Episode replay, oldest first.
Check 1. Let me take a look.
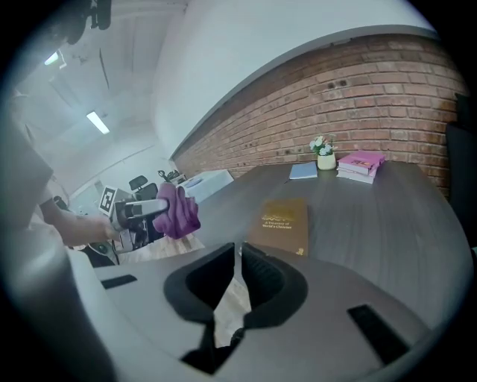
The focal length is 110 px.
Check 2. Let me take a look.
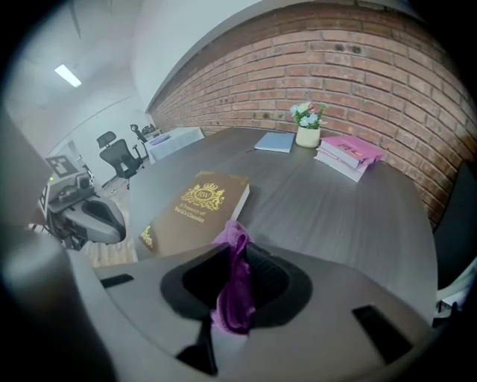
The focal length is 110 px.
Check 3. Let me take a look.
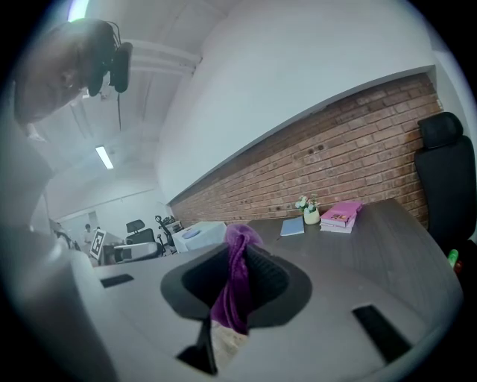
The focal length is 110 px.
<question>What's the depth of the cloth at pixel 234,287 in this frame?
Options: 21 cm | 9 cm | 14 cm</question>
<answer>9 cm</answer>
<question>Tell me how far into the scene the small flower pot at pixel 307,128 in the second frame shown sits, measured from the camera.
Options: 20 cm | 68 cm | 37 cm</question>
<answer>37 cm</answer>
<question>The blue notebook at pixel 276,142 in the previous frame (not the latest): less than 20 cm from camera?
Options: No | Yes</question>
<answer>No</answer>
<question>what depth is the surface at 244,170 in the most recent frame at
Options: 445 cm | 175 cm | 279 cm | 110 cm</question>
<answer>110 cm</answer>
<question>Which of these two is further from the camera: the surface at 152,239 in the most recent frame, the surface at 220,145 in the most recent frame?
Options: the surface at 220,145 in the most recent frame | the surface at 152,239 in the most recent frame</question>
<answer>the surface at 152,239 in the most recent frame</answer>
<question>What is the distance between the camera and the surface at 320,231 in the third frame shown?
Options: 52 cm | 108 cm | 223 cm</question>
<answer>52 cm</answer>
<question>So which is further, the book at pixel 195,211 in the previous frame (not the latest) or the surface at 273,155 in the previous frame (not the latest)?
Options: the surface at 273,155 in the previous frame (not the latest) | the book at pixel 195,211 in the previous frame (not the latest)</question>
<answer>the surface at 273,155 in the previous frame (not the latest)</answer>
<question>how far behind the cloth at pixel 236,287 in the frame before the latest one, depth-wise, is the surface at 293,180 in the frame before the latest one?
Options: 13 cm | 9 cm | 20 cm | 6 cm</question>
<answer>20 cm</answer>
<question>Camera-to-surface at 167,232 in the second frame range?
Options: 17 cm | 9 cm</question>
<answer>17 cm</answer>
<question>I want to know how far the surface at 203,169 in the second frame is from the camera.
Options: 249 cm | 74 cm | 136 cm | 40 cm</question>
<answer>40 cm</answer>
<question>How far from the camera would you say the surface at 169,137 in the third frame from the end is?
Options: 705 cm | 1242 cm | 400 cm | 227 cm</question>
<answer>227 cm</answer>
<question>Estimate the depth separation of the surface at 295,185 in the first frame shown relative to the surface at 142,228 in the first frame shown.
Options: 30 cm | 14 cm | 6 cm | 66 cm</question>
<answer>30 cm</answer>
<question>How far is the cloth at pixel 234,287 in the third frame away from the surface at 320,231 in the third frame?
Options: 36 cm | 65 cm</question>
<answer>65 cm</answer>
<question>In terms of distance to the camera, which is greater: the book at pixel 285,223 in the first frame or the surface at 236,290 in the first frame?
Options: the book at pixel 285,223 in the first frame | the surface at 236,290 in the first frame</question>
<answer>the book at pixel 285,223 in the first frame</answer>
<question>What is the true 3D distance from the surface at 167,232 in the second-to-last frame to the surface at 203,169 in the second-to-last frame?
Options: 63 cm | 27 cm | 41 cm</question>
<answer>27 cm</answer>
